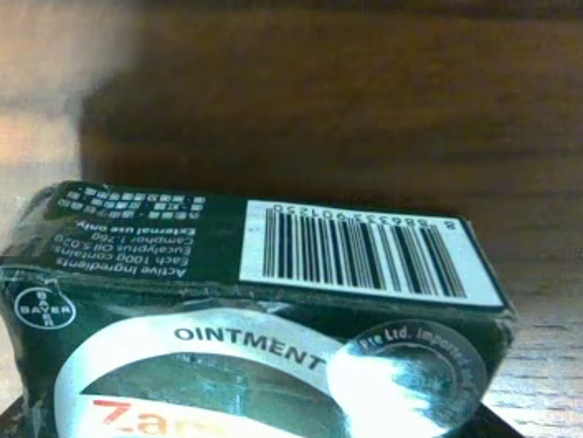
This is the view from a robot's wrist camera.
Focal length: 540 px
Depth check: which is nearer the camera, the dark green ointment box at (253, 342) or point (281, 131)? The dark green ointment box at (253, 342)
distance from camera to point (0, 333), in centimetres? Approx. 11.0 cm
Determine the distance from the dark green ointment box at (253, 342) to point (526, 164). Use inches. Approx. 1.8 in
